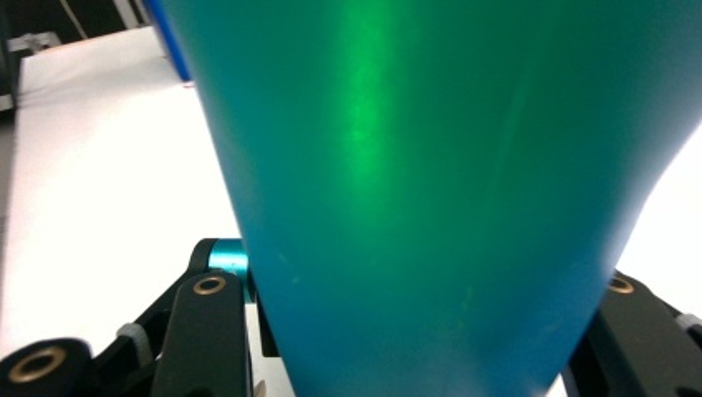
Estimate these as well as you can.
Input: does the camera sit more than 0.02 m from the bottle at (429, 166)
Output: Yes
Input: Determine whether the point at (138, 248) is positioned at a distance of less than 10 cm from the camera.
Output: No
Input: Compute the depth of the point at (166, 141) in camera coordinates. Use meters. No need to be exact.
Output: 0.29 m
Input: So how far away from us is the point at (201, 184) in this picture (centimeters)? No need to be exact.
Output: 25 cm
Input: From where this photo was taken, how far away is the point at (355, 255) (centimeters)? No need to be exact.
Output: 5 cm
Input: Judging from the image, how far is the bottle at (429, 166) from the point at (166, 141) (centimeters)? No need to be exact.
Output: 29 cm
